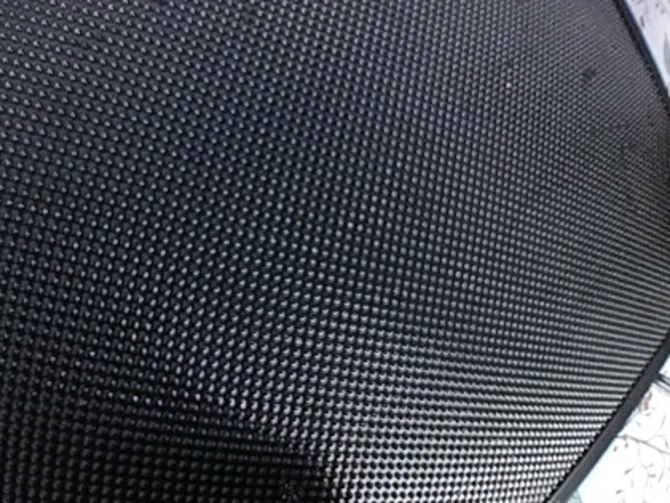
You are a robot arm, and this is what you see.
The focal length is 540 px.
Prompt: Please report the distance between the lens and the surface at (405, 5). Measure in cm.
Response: about 11.7 cm

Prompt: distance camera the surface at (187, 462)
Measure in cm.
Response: about 8.9 cm

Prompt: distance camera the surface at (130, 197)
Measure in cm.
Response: about 8.9 cm

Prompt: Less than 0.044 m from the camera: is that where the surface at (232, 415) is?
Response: no

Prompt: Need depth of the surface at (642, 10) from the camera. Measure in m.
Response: about 0.273 m

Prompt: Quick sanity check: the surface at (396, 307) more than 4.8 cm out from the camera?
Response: yes

